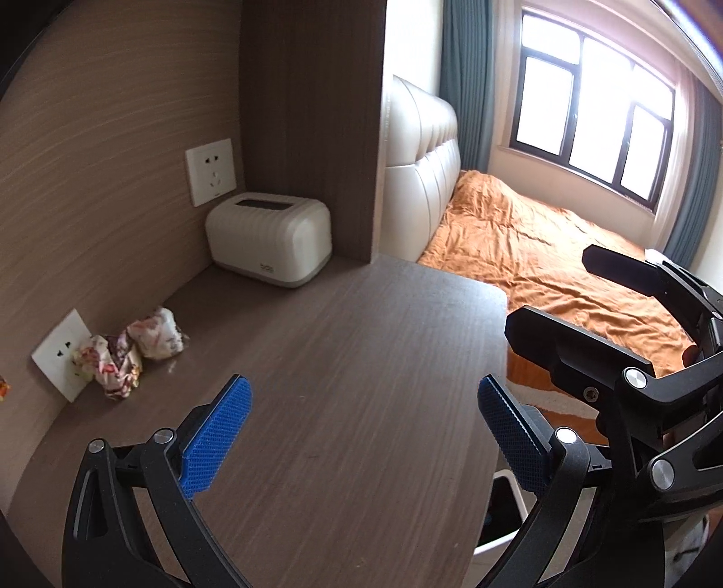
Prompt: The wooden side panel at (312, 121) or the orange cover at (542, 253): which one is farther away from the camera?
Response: orange cover

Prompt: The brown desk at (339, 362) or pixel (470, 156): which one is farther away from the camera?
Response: pixel (470, 156)

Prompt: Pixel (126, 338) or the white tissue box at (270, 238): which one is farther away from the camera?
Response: white tissue box at (270, 238)

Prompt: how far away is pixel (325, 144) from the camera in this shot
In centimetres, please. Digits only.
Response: 32.1

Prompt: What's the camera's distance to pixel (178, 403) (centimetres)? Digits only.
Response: 21.4

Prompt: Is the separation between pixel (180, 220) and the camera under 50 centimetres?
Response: Yes

